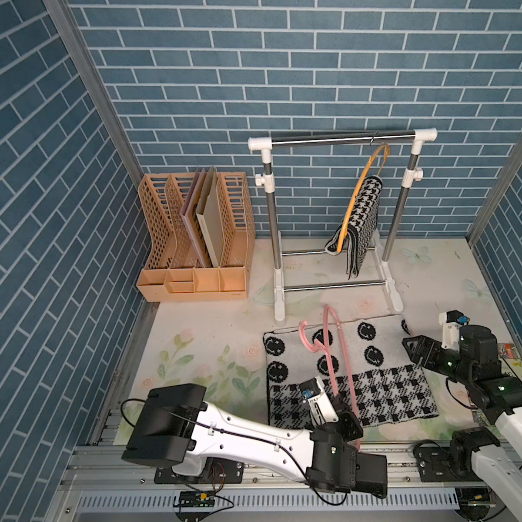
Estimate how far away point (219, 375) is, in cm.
89.3
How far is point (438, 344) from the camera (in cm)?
71.1
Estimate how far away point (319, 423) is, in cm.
63.3
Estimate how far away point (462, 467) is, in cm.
67.5
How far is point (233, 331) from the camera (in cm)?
98.1
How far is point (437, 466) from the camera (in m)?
0.75
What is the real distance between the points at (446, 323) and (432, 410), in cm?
23.8
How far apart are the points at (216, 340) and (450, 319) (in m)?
0.65
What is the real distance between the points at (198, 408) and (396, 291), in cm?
75.7
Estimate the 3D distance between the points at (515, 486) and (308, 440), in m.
0.39
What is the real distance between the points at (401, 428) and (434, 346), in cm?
25.4
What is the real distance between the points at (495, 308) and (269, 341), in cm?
74.4
